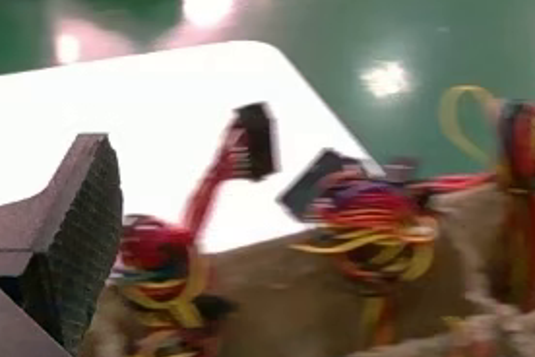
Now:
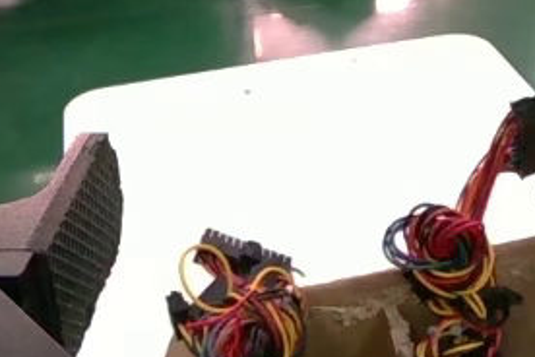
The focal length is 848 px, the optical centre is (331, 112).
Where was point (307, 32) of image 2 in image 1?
[113, 37]
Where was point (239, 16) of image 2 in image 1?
[39, 20]
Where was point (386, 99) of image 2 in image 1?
[170, 106]
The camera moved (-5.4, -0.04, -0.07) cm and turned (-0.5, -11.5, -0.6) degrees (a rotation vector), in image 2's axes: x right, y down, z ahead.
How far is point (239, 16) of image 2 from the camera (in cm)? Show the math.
Same point in image 1: (39, 20)
Lens distortion: small
With the camera's turn undone = (39, 20) rotated by (0.5, 11.5, 0.6) degrees = (220, 15)
Parallax in x = 220 − 239 = -19 px
Pixels from centre = 220 − 331 = -111 px
Depth = (focal length × move right − pixels from centre × move ahead) ÷ parallax = (848 × (-5.4) − (-111) × (-0.07)) ÷ (-19) = (-4579.2 − 7.77) ÷ (-19) = -4586.97 ÷ (-19) = 241.4 cm
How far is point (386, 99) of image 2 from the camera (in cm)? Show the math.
Same point in image 1: (170, 106)
Lens distortion: small
With the camera's turn undone = (170, 106) rotated by (0.5, 11.5, 0.6) degrees = (342, 98)
Parallax in x = 342 − 386 = -44 px
Pixels from centre = 342 − 331 = 11 px
Depth = (focal length × move right − pixels from centre × move ahead) ÷ parallax = (848 × (-5.4) − 11 × (-0.07)) ÷ (-44) = (-4579.2 − (-0.77)) ÷ (-44) = -4578.43 ÷ (-44) = 104.1 cm
